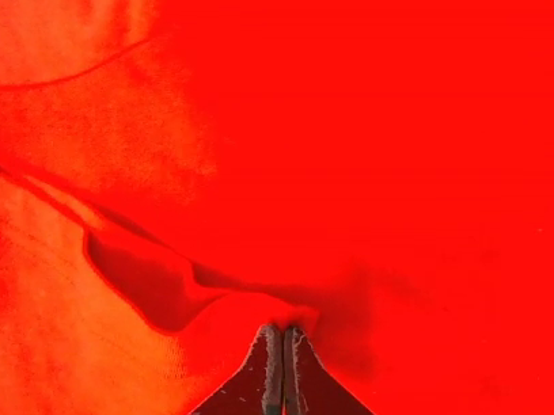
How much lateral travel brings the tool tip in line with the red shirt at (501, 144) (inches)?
Right by 2.0in
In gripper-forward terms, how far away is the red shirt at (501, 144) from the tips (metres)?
0.021m
